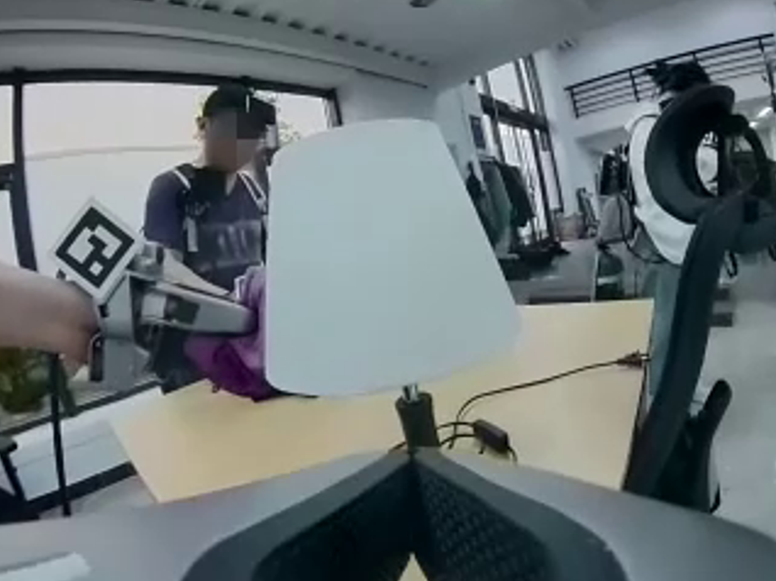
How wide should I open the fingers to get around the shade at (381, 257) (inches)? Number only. 6.1
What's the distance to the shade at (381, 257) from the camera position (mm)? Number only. 221
